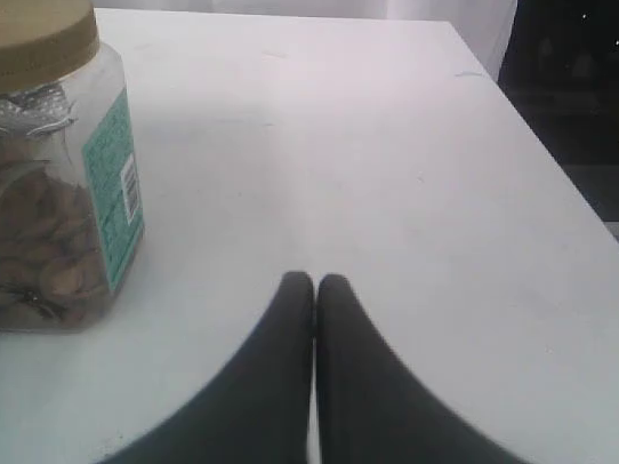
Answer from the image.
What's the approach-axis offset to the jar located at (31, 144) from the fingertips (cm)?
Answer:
Roughly 13.1 cm.
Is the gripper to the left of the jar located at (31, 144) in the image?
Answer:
No.
